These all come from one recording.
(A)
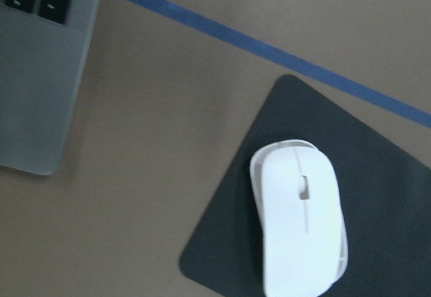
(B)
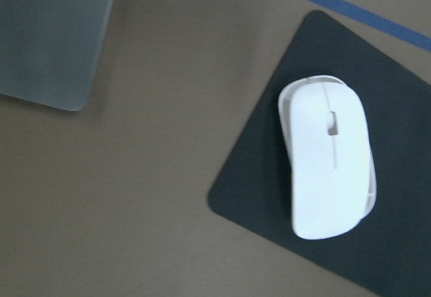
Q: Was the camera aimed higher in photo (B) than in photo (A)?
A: no
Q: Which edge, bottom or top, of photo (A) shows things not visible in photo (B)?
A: top
